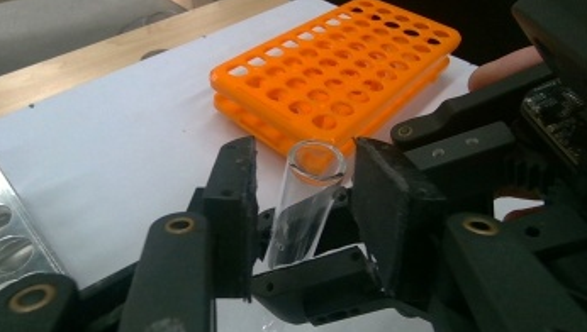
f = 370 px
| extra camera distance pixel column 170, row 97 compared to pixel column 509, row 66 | 19.9 cm |
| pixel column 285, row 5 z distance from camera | 50.7 cm |
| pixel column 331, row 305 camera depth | 10.3 cm |
